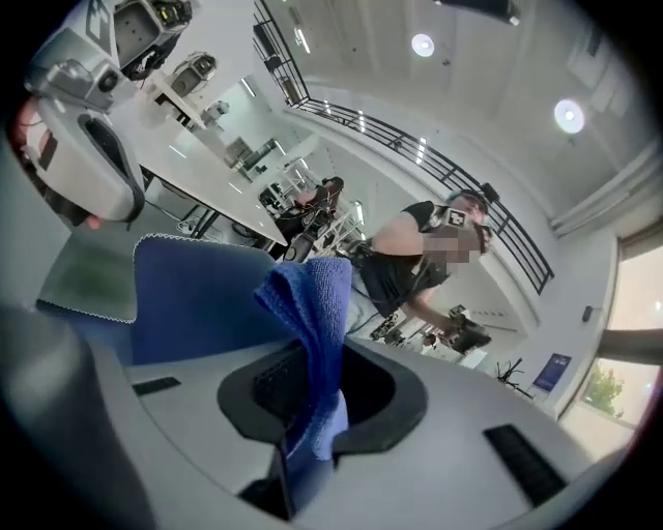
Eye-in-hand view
Where along the depth axis is pixel 366,151, counting from the camera? -> 2.56 meters.
Looking at this photo, is pixel 223,193 or pixel 201,195 farther from where the picture was taken? -> Pixel 223,193.
Where along the depth axis is pixel 412,190, counting from the camera? -> 2.17 meters.
Measure how far pixel 201,195 and pixel 412,190 are from each other. -> 2.64 meters.
Estimate the extra distance from the camera to pixel 307,214 compared with pixel 201,185. -> 1.25 meters.
Tell me the distance between pixel 366,151 and pixel 223,193. -> 2.97 meters.
Camera distance of pixel 438,172? -> 2.33 meters.
Tell me how far it is between pixel 201,185 and pixel 307,214. -> 1.28 meters.
